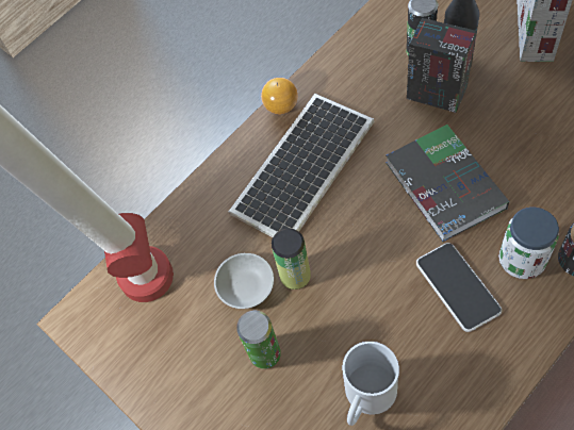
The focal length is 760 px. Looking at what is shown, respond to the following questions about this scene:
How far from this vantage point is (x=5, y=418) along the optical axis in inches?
79.80

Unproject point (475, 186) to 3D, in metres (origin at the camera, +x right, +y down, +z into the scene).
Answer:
(0.324, -0.049, 1.343)

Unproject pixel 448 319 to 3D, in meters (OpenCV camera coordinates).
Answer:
(0.262, 0.170, 1.261)

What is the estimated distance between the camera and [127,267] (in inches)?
47.90

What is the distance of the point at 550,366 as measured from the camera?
121.0 cm

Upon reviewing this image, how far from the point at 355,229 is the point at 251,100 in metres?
1.19

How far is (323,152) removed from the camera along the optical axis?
4.655ft

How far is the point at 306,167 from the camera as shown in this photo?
140.7 cm

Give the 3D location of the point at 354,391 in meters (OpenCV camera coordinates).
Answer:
(0.097, 0.256, 1.118)

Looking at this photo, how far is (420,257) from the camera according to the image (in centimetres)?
131.9

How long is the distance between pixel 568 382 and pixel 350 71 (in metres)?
0.98

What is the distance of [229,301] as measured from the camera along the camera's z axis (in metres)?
1.30

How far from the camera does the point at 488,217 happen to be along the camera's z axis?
1340 millimetres

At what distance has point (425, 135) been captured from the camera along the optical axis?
1.40 metres

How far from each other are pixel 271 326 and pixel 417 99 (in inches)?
22.34
